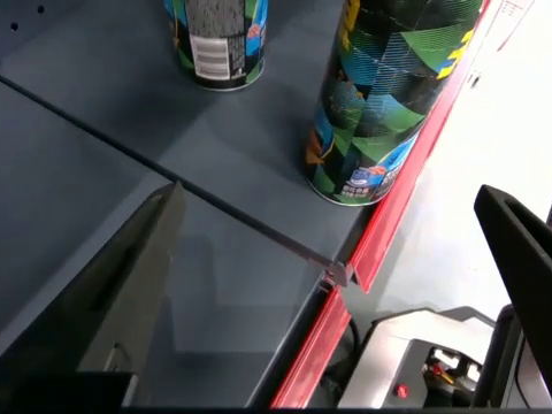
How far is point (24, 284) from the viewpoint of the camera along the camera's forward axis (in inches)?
8.80

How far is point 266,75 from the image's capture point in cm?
31.1

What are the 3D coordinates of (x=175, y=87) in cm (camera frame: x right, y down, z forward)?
(-7.6, -9.1, 29.9)

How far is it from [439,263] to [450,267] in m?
0.033

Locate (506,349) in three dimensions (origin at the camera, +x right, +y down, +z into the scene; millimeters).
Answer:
(254, 157, 394)

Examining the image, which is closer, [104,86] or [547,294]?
[547,294]

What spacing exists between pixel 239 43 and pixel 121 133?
0.105 metres

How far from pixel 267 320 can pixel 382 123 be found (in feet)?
0.410

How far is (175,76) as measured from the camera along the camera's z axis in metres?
0.305

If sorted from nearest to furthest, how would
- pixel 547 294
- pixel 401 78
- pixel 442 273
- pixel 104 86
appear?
pixel 547 294, pixel 401 78, pixel 104 86, pixel 442 273

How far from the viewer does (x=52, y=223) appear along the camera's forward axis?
242 mm

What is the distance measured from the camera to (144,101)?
291 millimetres

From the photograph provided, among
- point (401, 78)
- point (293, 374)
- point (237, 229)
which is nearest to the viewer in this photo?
point (401, 78)

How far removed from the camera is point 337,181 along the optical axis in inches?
9.18

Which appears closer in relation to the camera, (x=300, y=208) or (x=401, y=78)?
(x=401, y=78)

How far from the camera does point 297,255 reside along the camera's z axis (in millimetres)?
236

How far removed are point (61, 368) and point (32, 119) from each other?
26.7 centimetres

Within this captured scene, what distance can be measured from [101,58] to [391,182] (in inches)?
9.62

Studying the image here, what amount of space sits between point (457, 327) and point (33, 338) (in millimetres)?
1072

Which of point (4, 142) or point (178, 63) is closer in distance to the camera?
point (4, 142)

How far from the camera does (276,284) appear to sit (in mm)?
227

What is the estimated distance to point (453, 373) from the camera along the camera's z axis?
0.960m

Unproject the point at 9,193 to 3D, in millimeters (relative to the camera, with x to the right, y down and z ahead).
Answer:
(-167, -8, 251)
